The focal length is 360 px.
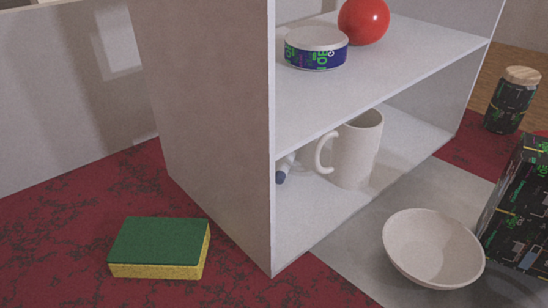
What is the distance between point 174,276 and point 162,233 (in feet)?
0.180

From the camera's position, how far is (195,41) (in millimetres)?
340

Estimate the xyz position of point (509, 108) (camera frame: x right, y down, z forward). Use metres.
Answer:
(0.423, -0.082, 0.644)

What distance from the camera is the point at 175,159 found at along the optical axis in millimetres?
535

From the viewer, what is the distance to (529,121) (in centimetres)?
229.6

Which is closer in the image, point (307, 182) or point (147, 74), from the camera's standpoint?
point (147, 74)

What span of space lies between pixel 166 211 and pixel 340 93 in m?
0.303

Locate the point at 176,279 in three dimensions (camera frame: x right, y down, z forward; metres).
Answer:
(-0.120, 0.154, 0.440)

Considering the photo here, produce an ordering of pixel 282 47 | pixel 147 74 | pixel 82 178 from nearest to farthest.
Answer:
1. pixel 147 74
2. pixel 282 47
3. pixel 82 178

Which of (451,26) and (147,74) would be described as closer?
(147,74)

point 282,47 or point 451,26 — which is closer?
point 282,47

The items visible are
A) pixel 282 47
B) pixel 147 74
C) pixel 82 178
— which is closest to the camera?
pixel 147 74

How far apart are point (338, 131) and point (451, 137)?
0.285m

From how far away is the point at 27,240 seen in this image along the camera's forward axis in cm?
48.8

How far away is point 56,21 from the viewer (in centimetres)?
49.1

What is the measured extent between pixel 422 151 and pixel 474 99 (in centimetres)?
224.5

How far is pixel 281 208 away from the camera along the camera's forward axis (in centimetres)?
52.5

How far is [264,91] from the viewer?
288 millimetres

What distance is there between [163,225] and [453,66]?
1.767 feet

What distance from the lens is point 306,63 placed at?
45.9cm

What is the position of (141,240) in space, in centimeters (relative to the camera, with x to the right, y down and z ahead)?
(-16.4, 10.7, 44.5)

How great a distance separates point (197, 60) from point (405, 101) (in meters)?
0.503

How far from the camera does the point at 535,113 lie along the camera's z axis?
2.373 meters
